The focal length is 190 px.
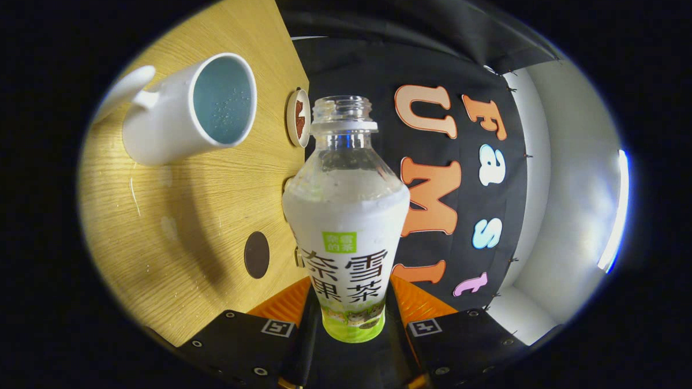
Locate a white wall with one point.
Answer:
[573,184]

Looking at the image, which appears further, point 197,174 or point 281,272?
point 281,272

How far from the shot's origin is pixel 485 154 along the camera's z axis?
30.78 inches

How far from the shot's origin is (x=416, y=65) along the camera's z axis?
73.8cm

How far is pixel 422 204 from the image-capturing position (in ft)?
2.472

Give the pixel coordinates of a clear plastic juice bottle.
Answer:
(348, 213)

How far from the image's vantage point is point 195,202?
0.207 metres

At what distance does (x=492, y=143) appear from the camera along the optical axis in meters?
0.786

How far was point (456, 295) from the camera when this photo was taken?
84.3 centimetres

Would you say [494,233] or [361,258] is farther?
[494,233]

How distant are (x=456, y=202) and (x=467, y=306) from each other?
892 mm

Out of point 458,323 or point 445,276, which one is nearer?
point 458,323

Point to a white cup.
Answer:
(192, 112)

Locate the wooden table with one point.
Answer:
[169, 224]

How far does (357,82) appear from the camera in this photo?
73.1cm

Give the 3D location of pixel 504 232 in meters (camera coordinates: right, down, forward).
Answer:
(0.959, 0.261, 0.830)

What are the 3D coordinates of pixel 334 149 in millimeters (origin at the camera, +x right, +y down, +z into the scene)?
(-5, -23, 82)

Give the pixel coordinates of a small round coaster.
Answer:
(298, 118)

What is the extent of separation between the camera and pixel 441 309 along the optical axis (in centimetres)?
8.0

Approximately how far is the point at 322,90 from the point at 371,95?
0.721 feet

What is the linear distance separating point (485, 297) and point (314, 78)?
6.146 ft

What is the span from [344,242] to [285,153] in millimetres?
584

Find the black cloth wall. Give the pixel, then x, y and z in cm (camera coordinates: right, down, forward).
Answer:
(382, 68), at (17.6, -72.4, 73.0)
